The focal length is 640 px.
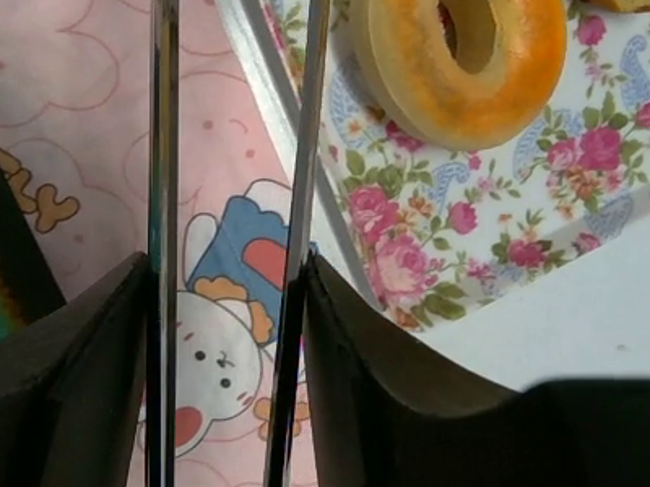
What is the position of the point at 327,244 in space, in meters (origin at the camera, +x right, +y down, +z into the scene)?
(0.001, 0.000, 0.289)

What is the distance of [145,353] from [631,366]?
12.08 inches

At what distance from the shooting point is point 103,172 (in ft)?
0.820

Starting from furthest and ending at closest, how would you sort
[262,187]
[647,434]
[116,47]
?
1. [262,187]
2. [116,47]
3. [647,434]

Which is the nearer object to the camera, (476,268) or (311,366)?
(311,366)

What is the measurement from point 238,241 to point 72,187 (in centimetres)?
7.3

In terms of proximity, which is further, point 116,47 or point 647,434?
point 116,47

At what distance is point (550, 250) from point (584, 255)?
0.101ft

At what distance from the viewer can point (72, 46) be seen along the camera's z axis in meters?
0.236

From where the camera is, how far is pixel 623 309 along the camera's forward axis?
353mm

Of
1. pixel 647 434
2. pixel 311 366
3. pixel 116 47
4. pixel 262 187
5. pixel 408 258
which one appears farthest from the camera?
pixel 408 258

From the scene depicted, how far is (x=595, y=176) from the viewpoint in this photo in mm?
326

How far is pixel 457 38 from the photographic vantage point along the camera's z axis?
26.4 centimetres

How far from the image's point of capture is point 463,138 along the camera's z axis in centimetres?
25.7

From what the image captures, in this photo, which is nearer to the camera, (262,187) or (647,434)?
(647,434)

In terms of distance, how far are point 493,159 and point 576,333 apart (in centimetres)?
10.7

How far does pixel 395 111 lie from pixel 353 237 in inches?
2.26

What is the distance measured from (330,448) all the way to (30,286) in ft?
0.562

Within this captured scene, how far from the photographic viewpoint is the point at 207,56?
25.4 centimetres

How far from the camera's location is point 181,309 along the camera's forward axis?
0.899ft

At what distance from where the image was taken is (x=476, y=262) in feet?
1.033

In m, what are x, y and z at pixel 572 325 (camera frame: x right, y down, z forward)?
(0.126, 0.041, 0.345)

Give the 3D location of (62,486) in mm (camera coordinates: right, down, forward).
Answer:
(-33, 30, 78)
